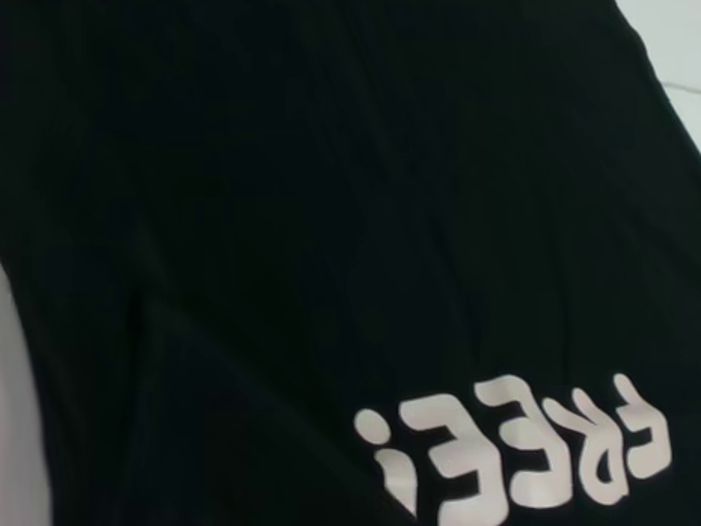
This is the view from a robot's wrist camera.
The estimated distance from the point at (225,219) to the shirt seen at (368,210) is 0.070 metres.
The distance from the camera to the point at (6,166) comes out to 0.290 metres.
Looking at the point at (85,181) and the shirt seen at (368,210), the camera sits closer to the point at (85,181).
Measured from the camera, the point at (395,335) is 0.348 metres away.
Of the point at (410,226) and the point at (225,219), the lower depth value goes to the point at (225,219).
